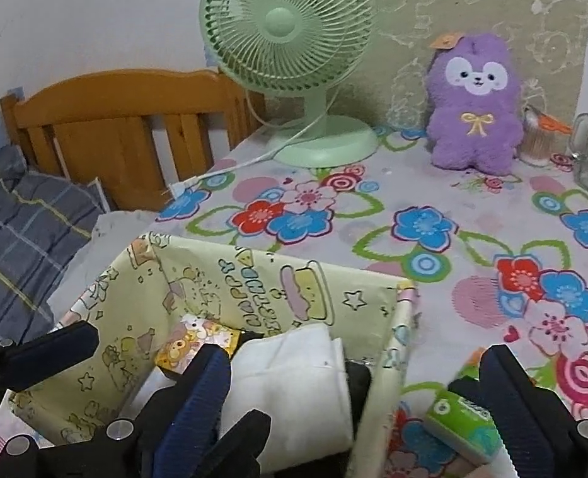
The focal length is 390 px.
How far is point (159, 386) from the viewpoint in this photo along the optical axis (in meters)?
0.27

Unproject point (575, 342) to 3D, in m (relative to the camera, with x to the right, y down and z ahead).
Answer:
(0.232, 0.088, 0.254)

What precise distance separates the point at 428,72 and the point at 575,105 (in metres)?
0.26

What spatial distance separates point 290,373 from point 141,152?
31.78 inches

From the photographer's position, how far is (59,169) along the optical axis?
1.05 metres

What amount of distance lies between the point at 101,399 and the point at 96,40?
84.7 centimetres

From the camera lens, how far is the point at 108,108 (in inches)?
31.84

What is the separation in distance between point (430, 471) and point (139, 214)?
60.7 cm

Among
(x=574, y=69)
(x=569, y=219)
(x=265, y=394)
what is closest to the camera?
(x=265, y=394)

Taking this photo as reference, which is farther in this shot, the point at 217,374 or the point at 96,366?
the point at 96,366

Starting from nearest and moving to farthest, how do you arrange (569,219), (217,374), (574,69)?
1. (217,374)
2. (569,219)
3. (574,69)

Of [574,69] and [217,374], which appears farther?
[574,69]

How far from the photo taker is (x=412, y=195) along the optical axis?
459mm

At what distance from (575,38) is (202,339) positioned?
0.65m

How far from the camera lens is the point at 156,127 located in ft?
2.70

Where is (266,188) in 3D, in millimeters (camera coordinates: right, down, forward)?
(-37, -65, 506)

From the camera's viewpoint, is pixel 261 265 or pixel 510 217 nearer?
pixel 261 265

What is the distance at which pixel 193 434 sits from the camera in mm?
87

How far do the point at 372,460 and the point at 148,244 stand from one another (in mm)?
210

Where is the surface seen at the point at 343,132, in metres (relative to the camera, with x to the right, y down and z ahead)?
(0.074, -0.166, 0.585)

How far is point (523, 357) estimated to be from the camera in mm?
258

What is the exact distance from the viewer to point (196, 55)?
0.69m

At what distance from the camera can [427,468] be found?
0.675ft
